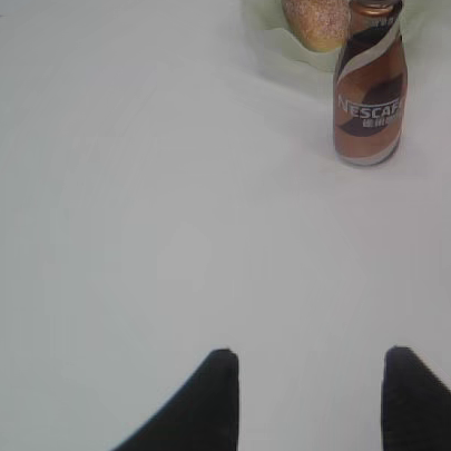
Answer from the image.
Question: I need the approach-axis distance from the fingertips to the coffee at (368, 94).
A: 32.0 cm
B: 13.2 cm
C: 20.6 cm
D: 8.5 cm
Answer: A

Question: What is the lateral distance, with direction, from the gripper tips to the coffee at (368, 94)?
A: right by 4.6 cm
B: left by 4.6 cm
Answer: A

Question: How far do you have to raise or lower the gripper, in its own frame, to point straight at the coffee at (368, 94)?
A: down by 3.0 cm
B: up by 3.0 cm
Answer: B

